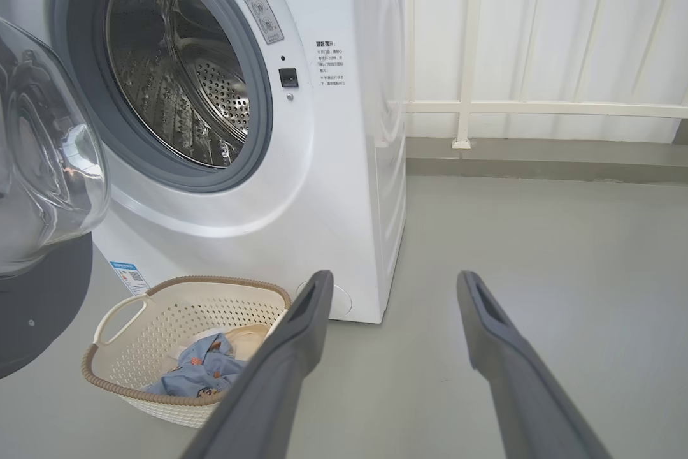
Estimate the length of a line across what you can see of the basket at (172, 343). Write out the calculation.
Physical size ≈ 23.0 cm
Edges: (129, 403), (222, 277)
Size in pixels = √((222 − 129)² + (403 − 277)²) = 157 px
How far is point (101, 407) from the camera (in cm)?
51.2
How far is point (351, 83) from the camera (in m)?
0.36
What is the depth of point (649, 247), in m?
0.78
